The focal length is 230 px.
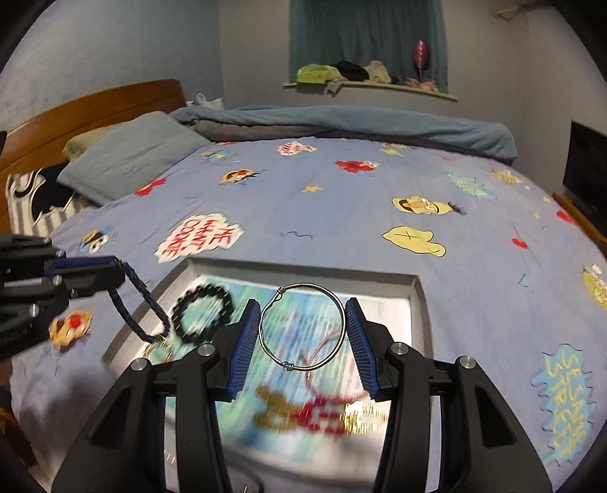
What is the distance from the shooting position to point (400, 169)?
1.967 ft

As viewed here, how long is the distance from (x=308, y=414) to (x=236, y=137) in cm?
114.6

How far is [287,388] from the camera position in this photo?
0.565 ft

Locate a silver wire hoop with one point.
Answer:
[336,300]

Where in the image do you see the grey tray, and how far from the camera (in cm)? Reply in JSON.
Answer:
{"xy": [420, 303], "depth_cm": 19.4}

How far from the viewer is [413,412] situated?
0.047 meters

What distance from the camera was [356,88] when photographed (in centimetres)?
168.1

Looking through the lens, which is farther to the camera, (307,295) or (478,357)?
(307,295)

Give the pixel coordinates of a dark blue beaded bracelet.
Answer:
[136, 303]

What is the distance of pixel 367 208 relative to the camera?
0.417 metres

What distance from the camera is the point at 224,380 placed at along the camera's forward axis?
66 millimetres

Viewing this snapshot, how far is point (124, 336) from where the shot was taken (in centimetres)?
19.1

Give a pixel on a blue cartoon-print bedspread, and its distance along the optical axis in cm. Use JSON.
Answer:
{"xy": [341, 212], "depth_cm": 41.1}

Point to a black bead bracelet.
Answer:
[203, 314]

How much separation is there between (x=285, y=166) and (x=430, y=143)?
0.664 m

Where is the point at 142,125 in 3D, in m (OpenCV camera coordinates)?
(-0.762, -0.592, 0.814)

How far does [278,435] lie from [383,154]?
824 millimetres

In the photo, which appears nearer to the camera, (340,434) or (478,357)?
(340,434)

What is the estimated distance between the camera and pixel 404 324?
0.677 feet

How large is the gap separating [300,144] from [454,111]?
1.755 metres

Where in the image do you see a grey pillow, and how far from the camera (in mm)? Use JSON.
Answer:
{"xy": [133, 155], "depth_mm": 697}

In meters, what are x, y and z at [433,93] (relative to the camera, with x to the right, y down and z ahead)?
(1.183, -1.381, 1.494)

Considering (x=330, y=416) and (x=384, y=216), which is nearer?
(x=330, y=416)
